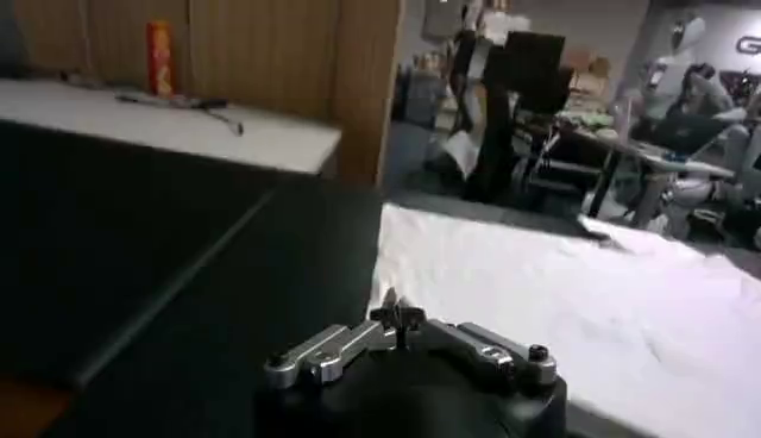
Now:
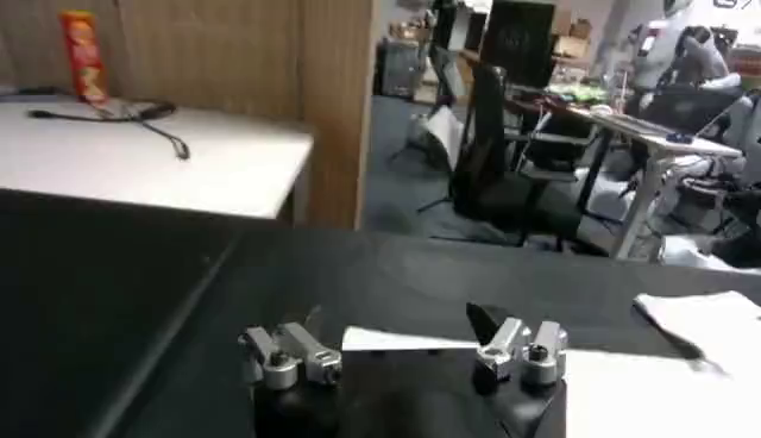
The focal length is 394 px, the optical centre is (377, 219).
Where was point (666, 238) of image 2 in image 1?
hidden
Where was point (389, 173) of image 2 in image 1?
[405, 189]
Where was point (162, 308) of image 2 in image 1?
[235, 207]
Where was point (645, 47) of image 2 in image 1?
[653, 80]
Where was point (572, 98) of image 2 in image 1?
[579, 122]
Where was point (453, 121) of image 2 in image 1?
[470, 146]
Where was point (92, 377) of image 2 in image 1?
[196, 230]
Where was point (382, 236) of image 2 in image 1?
[393, 189]
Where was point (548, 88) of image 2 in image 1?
[559, 114]
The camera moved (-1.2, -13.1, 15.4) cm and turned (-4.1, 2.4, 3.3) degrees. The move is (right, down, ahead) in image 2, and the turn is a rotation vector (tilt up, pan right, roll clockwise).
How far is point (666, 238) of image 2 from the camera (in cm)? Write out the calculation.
Same point in image 1: hidden, so can't triangulate
Depth ~ 199.1 cm
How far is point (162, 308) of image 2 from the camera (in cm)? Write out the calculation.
Same point in image 1: (235, 207)
Lens distortion: small
Corrected for the turn = (235, 207) rotated by (4.1, -2.4, -3.3) degrees = (214, 187)
Disparity in y = 187 - 308 = -121 px
Pixels from centre = 187 - 219 = -32 px
Depth = (focal length * move down - pixels from centre * move ahead) / disparity = (394 * (-13.1) - (-32) * 15.4) / (-121) = (-5161.4 - (-492.8)) / (-121) = -4668.6 / (-121) = 38.6 cm
